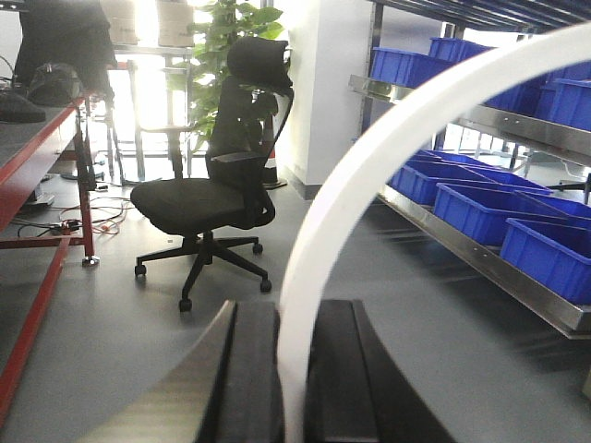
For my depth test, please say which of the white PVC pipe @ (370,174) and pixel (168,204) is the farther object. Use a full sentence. Comparing the white PVC pipe @ (370,174) with pixel (168,204), the object at greater depth is pixel (168,204).
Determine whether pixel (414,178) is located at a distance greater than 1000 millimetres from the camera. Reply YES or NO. YES
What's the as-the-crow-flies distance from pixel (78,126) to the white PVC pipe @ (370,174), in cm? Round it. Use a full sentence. Measured point to point, pixel (78,126) and the white PVC pipe @ (370,174) are 209 centimetres apart.
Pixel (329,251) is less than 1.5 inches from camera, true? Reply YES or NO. NO
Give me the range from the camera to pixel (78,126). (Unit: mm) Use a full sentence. Pixel (78,126) appears at a camera distance of 1955 millimetres.
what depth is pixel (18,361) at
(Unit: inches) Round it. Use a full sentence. The range from the camera to pixel (18,361) is 56 inches.
